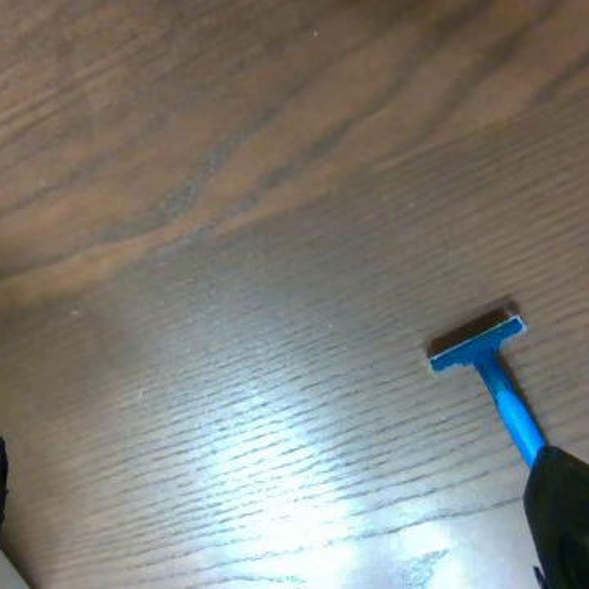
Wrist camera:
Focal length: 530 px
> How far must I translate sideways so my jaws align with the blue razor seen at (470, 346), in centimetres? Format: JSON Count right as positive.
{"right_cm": 8.7}
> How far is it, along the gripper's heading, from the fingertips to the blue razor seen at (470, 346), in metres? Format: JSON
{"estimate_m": 0.125}
